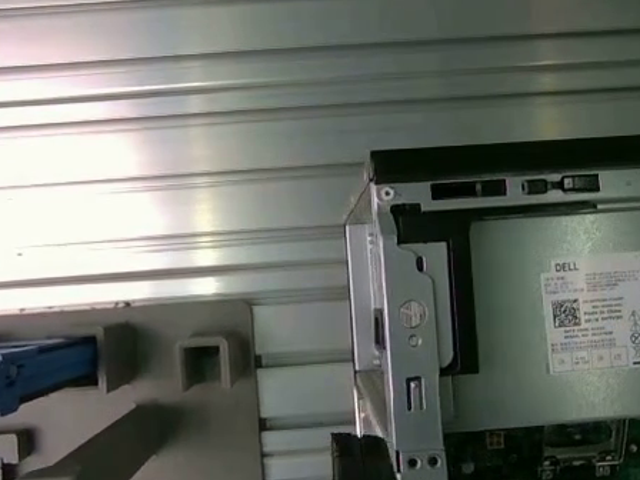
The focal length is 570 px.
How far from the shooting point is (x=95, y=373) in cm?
31.7

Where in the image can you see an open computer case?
[367, 296]

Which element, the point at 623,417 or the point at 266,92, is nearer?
the point at 623,417

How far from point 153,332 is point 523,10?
32.0 centimetres

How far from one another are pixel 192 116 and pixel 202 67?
33mm

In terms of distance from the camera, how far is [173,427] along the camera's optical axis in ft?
1.146

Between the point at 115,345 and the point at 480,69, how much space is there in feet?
0.943

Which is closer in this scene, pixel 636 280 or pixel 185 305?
pixel 636 280

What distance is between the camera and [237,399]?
0.351m

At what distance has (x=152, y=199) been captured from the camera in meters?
0.364

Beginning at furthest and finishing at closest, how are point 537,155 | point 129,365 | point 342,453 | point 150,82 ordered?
point 150,82 > point 129,365 > point 537,155 > point 342,453

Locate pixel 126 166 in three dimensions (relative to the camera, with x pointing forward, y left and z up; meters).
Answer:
(0.365, 0.125, 0.047)

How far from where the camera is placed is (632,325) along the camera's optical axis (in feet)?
0.673

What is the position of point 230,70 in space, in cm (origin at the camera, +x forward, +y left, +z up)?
(37.0, 5.8, 11.0)

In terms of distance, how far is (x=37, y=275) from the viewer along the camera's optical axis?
360 millimetres

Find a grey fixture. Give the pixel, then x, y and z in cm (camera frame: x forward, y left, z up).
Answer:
(155, 425), at (34.5, 10.1, -11.3)

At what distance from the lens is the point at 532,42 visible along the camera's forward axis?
1.223 ft

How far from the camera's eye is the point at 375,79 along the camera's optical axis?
370 mm

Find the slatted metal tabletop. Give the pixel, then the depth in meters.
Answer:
[126, 109], 0.368 meters

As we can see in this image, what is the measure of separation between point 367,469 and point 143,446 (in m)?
0.224
